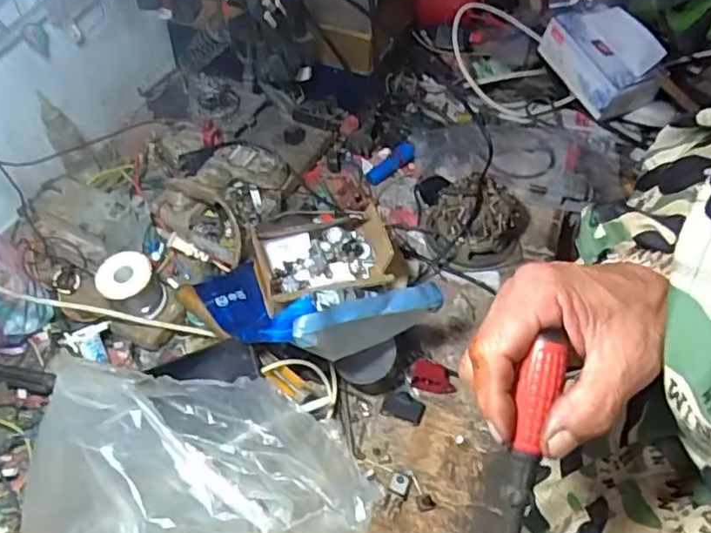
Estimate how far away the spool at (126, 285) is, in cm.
58.9
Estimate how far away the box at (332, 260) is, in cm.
58.8
